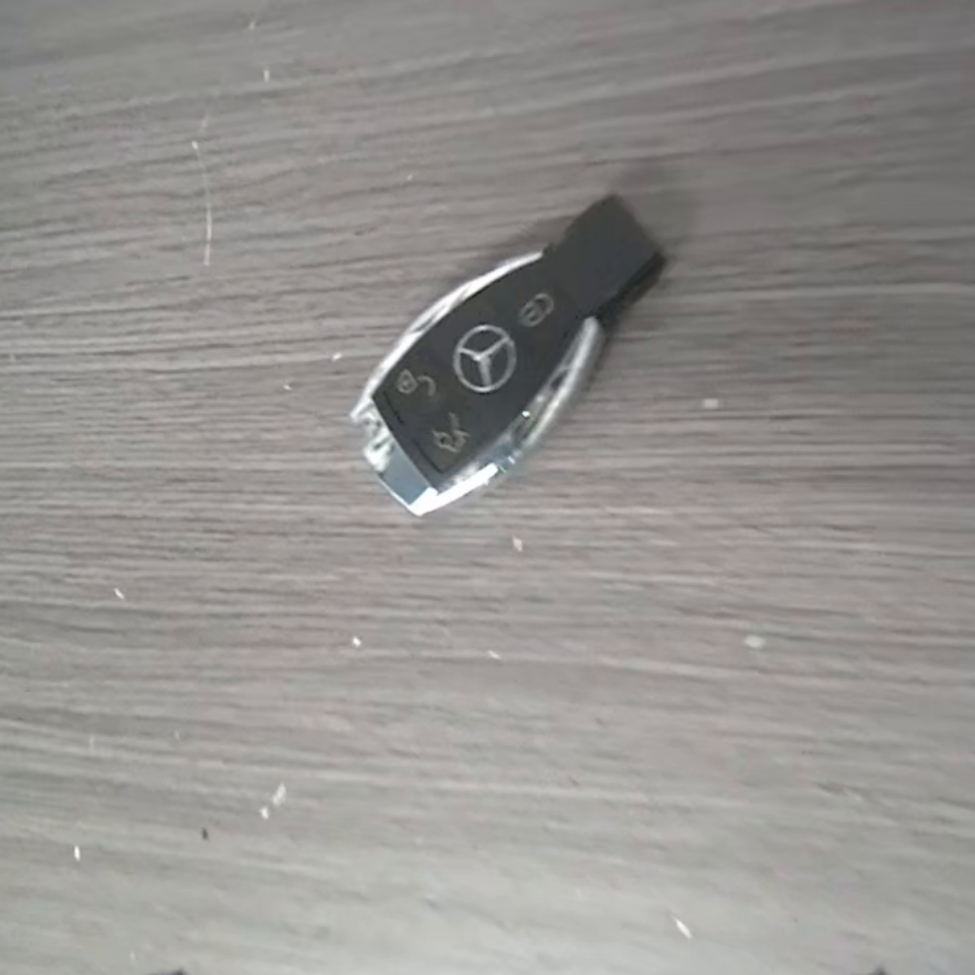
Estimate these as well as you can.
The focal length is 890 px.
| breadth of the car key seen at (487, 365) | 33 mm |
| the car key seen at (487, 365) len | 75 mm |
